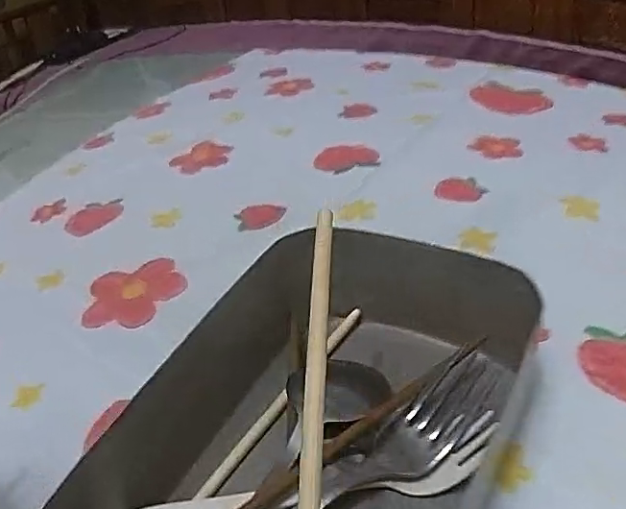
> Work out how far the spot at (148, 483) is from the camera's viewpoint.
21.0 centimetres.
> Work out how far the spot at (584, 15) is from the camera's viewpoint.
106.9 centimetres.
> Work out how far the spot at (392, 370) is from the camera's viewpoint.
26.5 centimetres.
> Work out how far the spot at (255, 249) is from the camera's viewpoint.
36.9 centimetres.
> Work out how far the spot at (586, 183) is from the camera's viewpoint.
39.4 centimetres.
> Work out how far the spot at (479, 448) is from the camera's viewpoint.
20.9 centimetres.
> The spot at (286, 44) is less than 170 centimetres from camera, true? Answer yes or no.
yes
